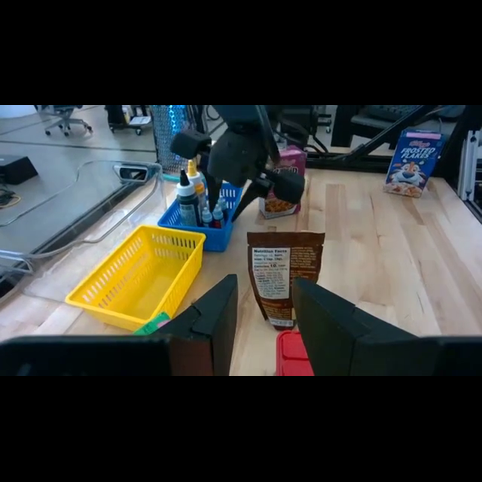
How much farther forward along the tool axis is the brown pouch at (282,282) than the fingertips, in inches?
Around 5.6 in forward.

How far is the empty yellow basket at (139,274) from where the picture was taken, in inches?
14.3 in.

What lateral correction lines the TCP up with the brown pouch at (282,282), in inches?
Around 1.3 in right.

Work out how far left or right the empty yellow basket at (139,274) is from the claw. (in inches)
Around 6.5 in left.

